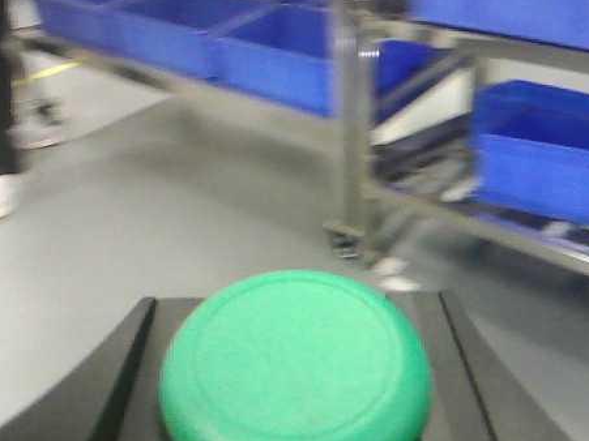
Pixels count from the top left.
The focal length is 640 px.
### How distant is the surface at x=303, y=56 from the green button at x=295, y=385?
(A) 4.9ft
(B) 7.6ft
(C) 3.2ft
(A)

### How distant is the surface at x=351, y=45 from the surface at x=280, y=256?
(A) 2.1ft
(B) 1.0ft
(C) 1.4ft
(A)

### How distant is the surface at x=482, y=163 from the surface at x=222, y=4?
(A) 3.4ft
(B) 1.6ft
(A)

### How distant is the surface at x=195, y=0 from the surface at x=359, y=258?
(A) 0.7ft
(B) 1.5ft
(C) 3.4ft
(C)

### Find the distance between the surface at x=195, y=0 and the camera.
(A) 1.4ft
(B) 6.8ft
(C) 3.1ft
(B)

